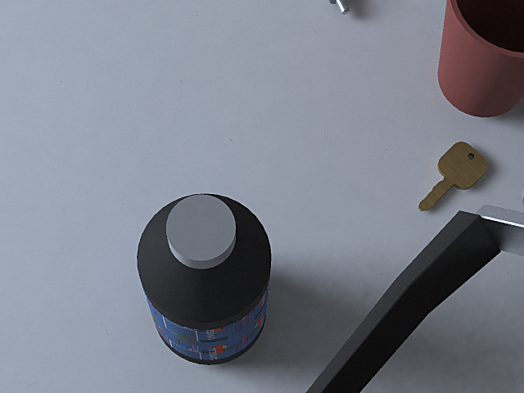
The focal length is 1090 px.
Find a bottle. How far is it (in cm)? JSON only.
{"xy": [205, 277], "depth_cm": 48.4}
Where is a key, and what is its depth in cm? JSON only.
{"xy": [456, 172], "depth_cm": 63.6}
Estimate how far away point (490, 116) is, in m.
0.651
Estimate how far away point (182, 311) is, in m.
0.499
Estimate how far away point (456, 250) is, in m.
0.354
